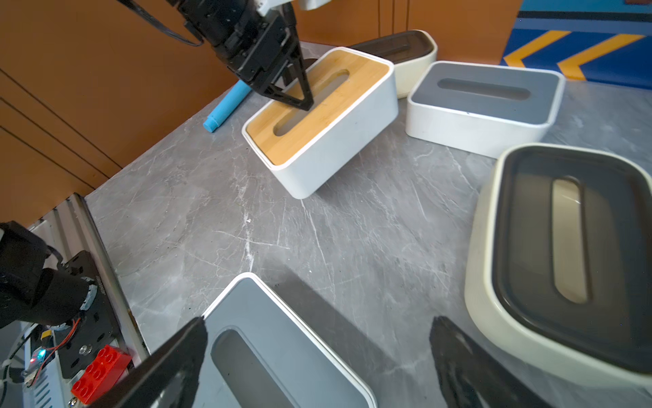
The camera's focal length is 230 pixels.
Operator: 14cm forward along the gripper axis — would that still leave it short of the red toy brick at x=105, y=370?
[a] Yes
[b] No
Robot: [b]
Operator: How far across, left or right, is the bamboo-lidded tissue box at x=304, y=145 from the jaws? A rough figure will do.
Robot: Left 2cm.
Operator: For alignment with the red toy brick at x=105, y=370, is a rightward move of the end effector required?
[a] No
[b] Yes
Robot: [a]
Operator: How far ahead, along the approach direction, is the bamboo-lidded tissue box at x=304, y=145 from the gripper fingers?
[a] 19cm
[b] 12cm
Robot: [a]
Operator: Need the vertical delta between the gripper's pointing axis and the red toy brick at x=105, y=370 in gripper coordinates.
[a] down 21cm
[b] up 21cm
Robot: [a]
